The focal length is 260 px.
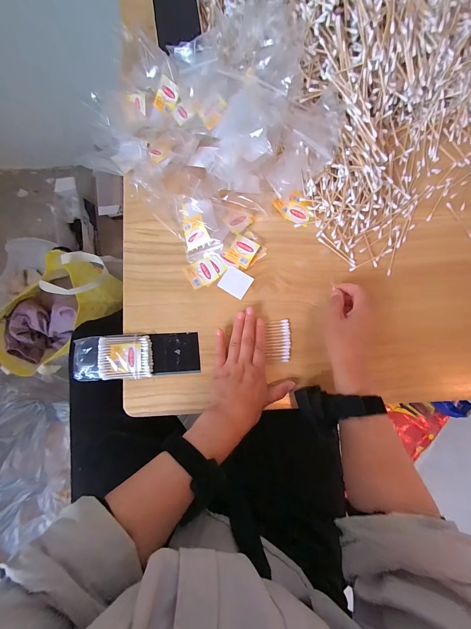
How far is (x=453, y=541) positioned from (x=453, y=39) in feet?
1.944

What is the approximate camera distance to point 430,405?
2.916 feet

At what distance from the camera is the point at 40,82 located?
103.6 centimetres

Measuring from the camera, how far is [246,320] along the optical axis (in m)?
0.374

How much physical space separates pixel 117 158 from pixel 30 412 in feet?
2.314

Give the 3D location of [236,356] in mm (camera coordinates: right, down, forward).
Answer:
(1, 60, 361)

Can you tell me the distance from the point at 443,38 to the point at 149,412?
2.130 ft

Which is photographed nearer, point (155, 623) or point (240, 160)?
point (155, 623)

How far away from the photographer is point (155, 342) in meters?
0.380

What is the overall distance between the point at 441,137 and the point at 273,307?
39.0 cm

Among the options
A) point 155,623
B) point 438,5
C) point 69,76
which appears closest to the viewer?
point 155,623

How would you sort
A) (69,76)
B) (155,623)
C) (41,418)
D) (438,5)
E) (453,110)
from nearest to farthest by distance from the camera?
1. (155,623)
2. (438,5)
3. (453,110)
4. (41,418)
5. (69,76)

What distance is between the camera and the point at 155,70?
1.276 ft

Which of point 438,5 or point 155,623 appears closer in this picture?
point 155,623

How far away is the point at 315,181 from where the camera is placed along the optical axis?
0.388 meters

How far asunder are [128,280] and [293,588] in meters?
0.408

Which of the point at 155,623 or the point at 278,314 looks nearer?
the point at 155,623

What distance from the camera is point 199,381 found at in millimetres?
378

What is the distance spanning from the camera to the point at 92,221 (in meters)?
0.926

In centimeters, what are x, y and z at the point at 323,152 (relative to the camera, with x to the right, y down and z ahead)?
(12.3, -22.7, 35.7)

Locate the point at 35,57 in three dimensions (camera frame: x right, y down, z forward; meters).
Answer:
(-0.784, -1.005, 1.000)

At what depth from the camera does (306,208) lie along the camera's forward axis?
39.9cm

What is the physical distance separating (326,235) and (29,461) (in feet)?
2.931
